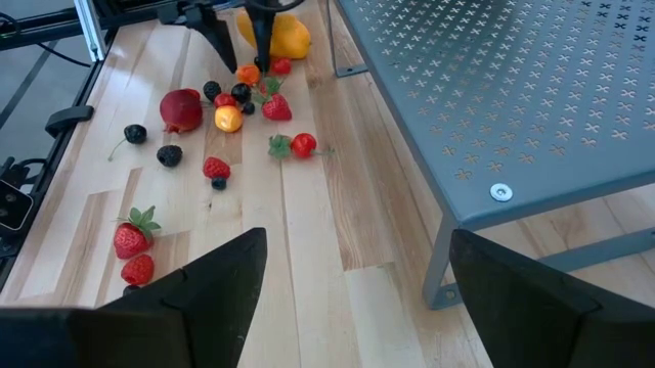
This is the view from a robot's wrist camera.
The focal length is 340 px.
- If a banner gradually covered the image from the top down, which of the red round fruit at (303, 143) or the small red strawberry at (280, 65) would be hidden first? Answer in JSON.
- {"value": "the small red strawberry"}
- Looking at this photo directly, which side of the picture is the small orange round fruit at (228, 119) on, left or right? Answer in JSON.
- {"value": "left"}
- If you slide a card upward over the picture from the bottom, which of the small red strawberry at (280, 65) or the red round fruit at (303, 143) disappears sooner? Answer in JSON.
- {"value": "the red round fruit"}
